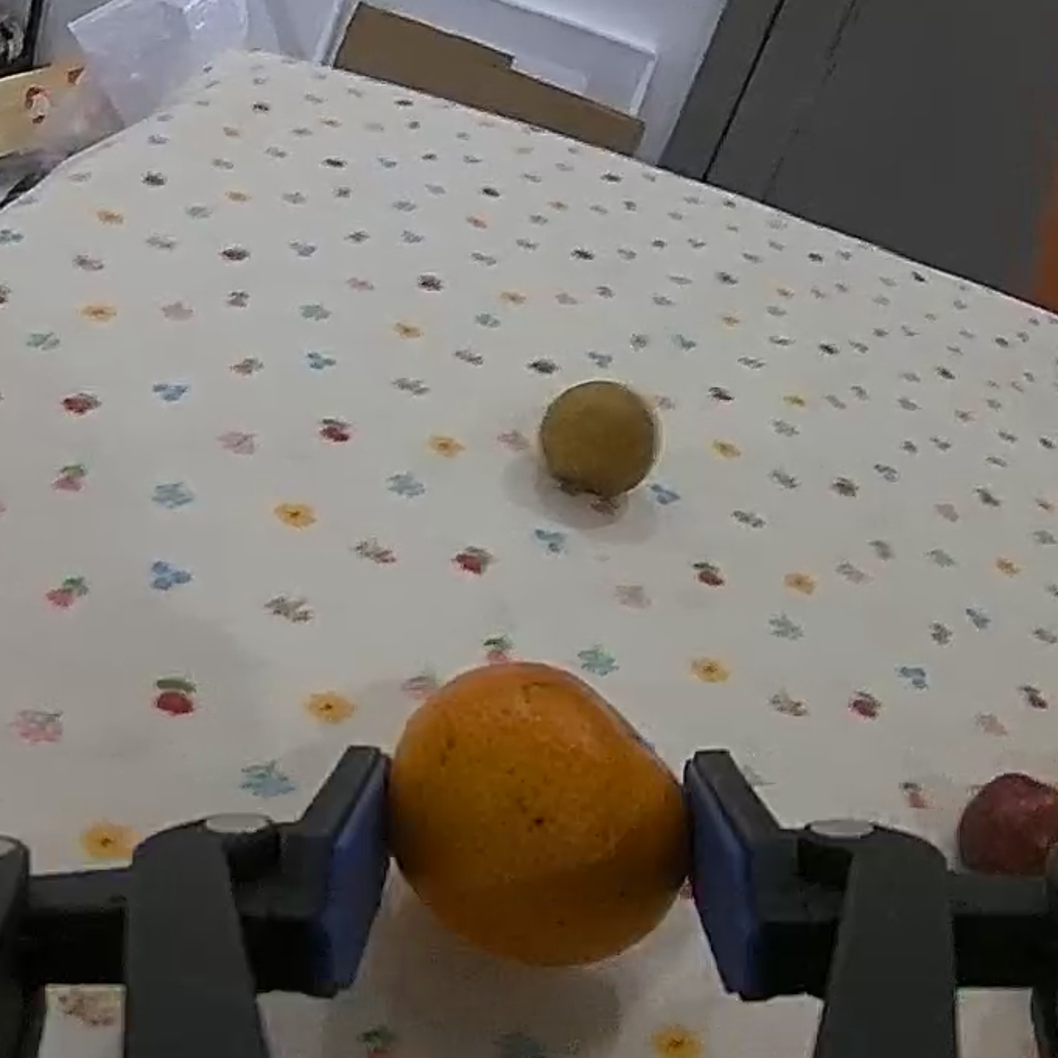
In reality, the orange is 1.6 inches wide.
